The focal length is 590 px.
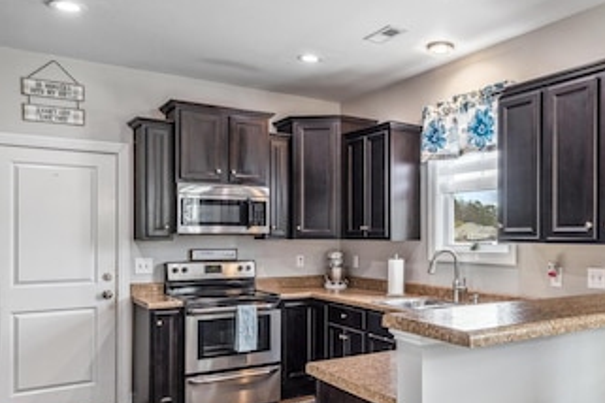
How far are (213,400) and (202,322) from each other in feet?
1.93

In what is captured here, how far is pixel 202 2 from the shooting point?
11.8ft

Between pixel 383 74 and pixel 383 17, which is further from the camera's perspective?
pixel 383 74

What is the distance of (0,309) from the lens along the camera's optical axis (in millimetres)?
4649

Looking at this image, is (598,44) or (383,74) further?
(383,74)

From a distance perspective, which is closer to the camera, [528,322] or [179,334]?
[528,322]

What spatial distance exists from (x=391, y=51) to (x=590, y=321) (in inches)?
119

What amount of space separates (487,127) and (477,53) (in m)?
0.58

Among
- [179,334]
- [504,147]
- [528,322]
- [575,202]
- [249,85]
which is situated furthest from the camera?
[249,85]

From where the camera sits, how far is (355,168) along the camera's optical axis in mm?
5028

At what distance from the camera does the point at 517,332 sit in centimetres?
145

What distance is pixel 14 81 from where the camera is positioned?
4.78 meters

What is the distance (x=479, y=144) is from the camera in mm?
3979

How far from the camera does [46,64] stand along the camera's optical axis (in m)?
4.86

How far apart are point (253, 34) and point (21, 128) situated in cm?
193

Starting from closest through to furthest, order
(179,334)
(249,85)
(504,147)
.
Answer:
1. (504,147)
2. (179,334)
3. (249,85)

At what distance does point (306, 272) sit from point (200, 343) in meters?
1.39

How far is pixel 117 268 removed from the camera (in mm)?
4995

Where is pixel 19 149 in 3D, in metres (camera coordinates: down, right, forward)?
(-0.37, -1.99, 4.79)

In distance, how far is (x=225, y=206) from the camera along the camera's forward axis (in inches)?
197

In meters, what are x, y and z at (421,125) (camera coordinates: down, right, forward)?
(-0.61, 0.96, 4.63)

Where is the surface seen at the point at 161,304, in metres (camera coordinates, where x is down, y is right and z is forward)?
(0.77, -1.00, 4.60)

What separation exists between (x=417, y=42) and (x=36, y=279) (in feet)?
10.8
